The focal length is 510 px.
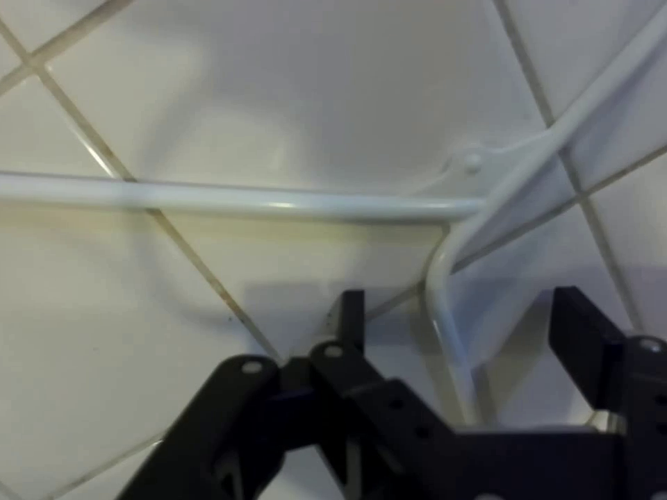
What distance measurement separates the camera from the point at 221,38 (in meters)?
0.13

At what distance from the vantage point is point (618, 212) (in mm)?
154

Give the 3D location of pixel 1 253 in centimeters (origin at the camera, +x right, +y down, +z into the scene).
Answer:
(-9.7, 0.1, 15.7)

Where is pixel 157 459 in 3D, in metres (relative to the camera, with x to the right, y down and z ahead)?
(-0.030, 0.036, 0.089)

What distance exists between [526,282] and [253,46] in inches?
4.31

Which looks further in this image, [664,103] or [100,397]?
[100,397]

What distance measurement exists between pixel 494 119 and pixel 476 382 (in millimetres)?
92

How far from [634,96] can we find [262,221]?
0.372 ft

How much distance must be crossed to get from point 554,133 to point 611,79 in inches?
0.81

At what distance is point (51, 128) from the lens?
143 mm

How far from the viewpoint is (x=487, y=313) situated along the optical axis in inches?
6.61

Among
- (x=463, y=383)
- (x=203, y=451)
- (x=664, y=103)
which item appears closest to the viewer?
(x=203, y=451)

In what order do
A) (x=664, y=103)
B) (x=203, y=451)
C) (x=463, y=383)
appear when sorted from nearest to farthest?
(x=203, y=451)
(x=664, y=103)
(x=463, y=383)

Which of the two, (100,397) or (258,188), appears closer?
(258,188)

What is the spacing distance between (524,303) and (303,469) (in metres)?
0.10

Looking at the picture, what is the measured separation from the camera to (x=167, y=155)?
146 mm

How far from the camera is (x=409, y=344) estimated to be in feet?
0.56

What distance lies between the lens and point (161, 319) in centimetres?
16.7

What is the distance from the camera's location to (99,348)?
0.17 metres

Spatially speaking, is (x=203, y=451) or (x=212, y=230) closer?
(x=203, y=451)

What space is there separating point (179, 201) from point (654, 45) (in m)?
0.14

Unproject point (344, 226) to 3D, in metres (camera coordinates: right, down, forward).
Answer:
(0.004, -0.007, 0.155)

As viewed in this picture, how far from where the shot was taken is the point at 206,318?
16.7cm
